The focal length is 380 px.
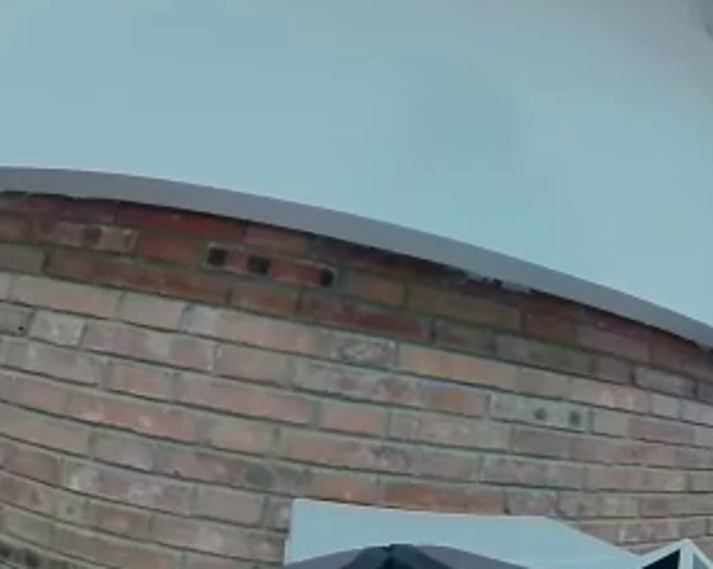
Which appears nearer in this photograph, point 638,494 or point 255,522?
point 255,522

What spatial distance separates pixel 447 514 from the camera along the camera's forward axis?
21.28 inches

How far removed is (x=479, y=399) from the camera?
2.115ft

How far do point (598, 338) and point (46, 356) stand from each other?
1.077 m

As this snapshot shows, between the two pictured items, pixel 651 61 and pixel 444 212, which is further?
pixel 651 61

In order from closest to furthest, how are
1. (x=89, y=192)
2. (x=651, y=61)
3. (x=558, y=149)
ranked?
(x=89, y=192)
(x=558, y=149)
(x=651, y=61)

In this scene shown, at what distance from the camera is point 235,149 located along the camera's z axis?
570 millimetres

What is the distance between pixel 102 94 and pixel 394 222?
1.767ft

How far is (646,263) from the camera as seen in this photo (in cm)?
64.5

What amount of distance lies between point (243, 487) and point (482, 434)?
1.404ft

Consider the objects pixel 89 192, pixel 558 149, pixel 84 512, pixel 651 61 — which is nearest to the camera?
pixel 84 512

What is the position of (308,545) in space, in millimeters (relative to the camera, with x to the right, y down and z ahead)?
(-53, 263, 328)

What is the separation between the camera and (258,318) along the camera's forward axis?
0.635m

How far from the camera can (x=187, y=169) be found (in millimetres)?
549

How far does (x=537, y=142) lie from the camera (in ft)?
2.222

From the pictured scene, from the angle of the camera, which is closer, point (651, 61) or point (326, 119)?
point (326, 119)

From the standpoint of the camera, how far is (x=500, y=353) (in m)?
0.679

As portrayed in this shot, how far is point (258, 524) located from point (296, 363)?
0.904 feet

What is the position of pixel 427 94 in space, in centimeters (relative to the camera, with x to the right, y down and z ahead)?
(12.1, -34.3, 66.3)

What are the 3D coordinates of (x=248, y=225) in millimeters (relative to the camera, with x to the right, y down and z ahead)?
(-194, -109, 686)

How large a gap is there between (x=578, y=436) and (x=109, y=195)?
98.5cm

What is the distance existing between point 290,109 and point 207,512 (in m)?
0.661

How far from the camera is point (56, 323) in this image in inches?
22.93
